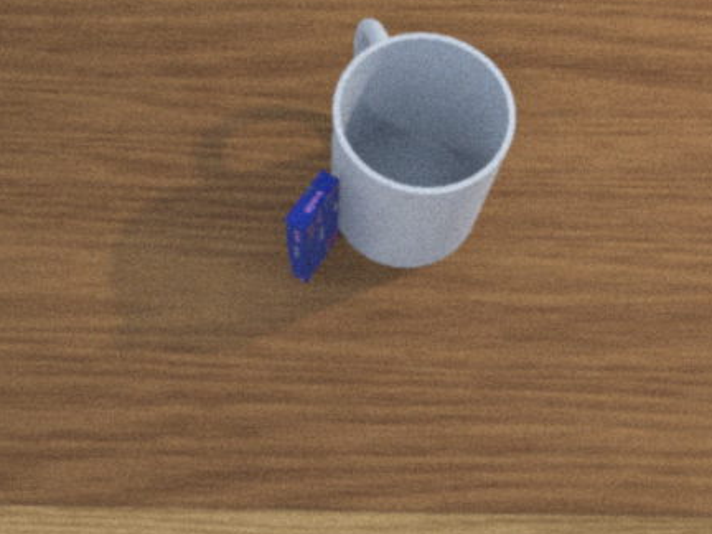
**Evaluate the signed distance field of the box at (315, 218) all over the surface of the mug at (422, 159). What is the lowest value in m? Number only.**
0.005

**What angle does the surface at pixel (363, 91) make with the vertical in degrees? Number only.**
0

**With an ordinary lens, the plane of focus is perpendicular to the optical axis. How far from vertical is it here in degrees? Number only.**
70

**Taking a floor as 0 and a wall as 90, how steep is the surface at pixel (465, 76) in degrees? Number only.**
90

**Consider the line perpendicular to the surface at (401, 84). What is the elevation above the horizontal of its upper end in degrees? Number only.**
0

